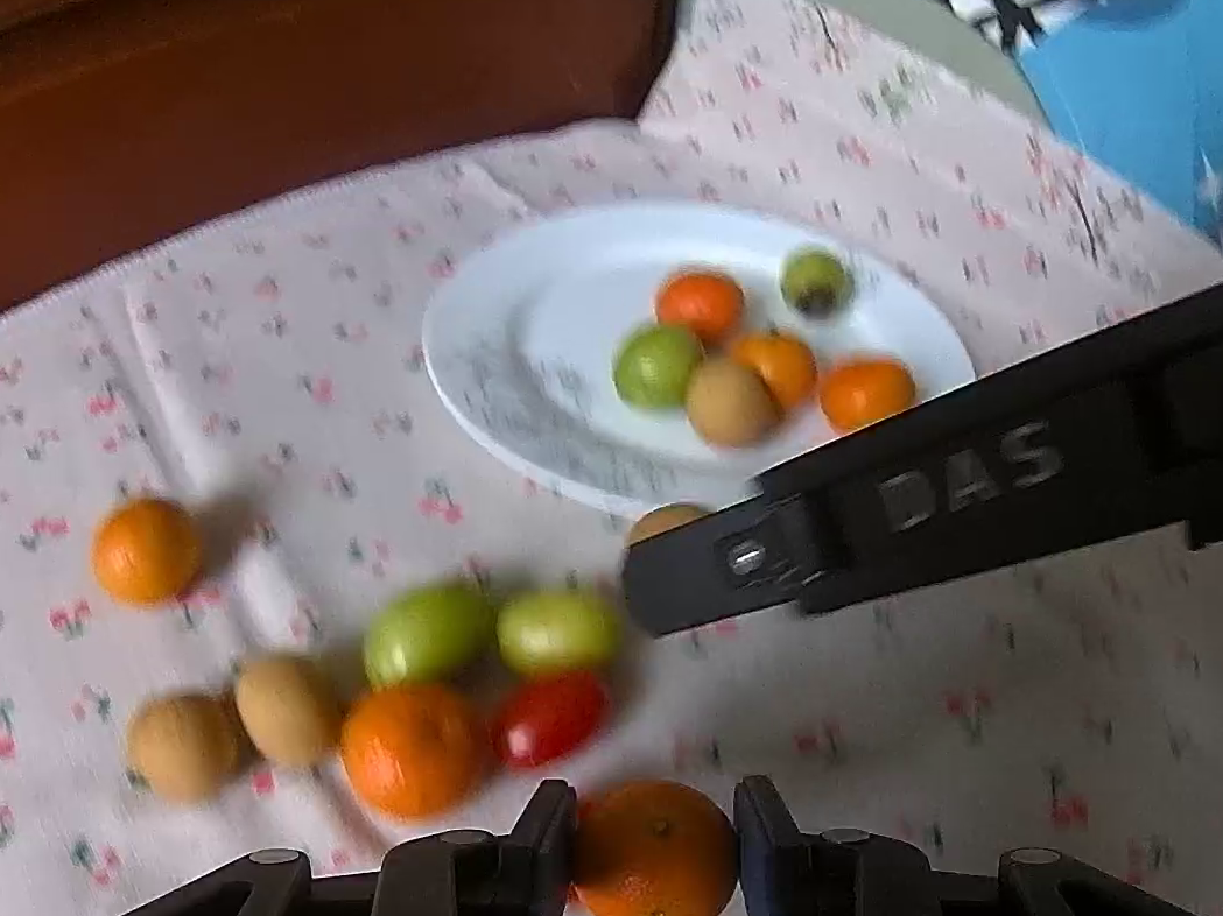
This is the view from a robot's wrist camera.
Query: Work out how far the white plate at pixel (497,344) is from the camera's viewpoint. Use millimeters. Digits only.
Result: 301
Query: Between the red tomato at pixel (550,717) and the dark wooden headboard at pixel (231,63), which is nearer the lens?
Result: red tomato
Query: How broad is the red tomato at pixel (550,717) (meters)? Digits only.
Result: 0.027
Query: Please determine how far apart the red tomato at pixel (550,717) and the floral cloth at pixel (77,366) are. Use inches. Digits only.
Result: 10.3
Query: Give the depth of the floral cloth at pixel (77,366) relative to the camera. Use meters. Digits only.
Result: 0.288
